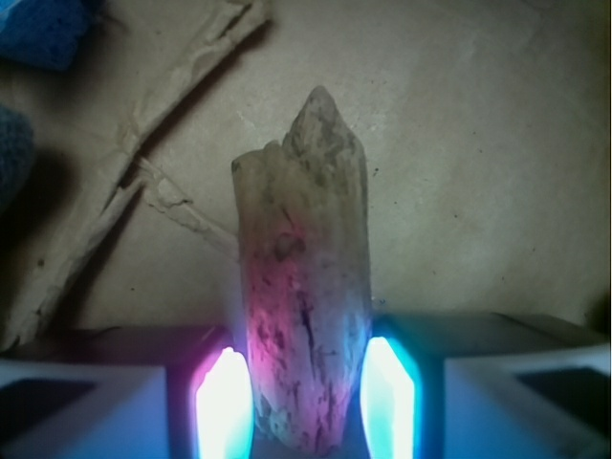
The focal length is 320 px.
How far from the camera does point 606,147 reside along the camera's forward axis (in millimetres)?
74

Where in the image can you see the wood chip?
[306,249]

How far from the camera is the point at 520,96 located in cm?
7.3
